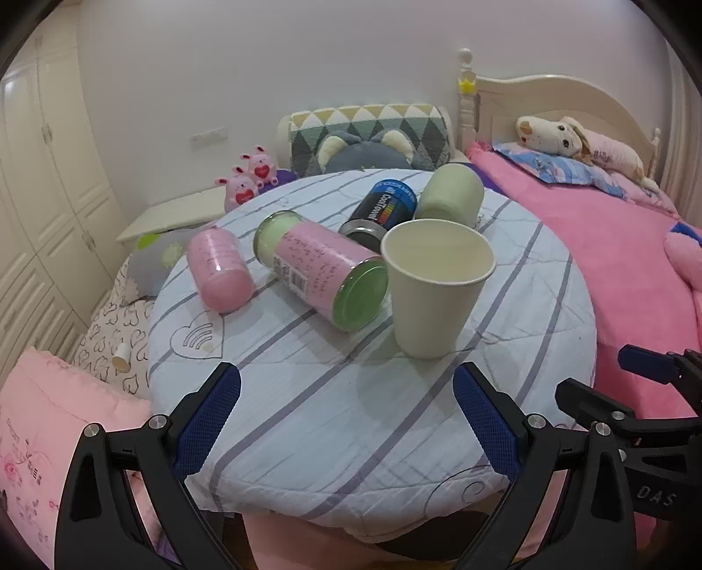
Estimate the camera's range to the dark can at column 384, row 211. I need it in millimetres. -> around 258 mm
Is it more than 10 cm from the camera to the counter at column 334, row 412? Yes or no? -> yes
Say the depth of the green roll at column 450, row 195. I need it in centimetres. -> around 27 cm
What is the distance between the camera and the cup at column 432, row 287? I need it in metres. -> around 0.14 m
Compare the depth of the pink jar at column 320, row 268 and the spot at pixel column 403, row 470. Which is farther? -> the pink jar at column 320, row 268
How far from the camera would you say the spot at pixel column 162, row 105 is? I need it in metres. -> around 0.96 m
